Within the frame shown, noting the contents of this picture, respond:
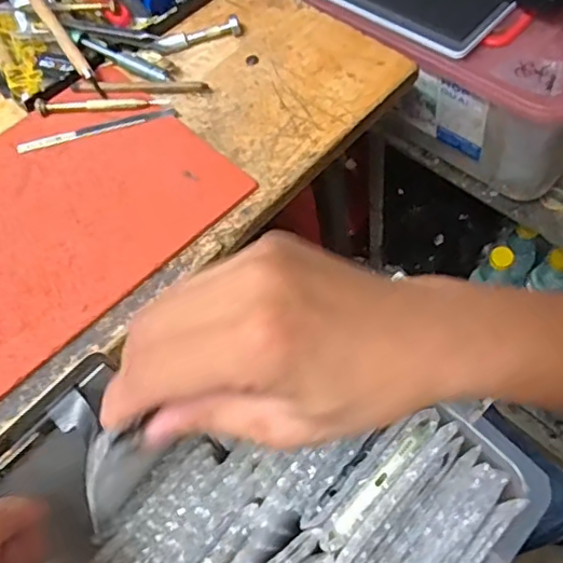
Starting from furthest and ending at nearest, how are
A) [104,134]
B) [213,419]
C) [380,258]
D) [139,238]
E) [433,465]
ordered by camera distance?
1. [380,258]
2. [104,134]
3. [139,238]
4. [433,465]
5. [213,419]

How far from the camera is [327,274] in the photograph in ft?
0.828

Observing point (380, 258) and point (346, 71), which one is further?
point (380, 258)

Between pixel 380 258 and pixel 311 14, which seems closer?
pixel 311 14

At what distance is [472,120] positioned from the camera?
1.890 ft

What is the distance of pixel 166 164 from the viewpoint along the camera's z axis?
1.590ft

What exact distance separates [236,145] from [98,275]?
146 millimetres

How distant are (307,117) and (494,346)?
0.960ft

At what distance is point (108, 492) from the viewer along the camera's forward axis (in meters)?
0.326

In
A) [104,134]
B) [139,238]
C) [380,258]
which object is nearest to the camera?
[139,238]

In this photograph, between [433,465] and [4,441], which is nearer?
[4,441]

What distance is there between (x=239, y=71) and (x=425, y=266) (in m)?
0.528

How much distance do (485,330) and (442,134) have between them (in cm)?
41.3

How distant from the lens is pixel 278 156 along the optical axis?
482mm

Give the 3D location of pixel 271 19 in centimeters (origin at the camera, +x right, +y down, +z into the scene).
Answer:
(-0.9, -23.2, 55.0)

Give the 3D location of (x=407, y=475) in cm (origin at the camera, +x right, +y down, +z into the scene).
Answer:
(6.4, 9.8, 31.7)

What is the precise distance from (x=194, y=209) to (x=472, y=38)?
0.292m

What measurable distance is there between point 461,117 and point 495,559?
0.405m

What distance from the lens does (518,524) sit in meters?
0.320

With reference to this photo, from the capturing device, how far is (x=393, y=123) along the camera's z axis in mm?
671

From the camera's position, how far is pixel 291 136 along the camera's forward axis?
49.0 cm

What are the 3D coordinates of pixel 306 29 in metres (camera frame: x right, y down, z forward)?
(0.022, -0.221, 0.541)

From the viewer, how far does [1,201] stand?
0.489 m
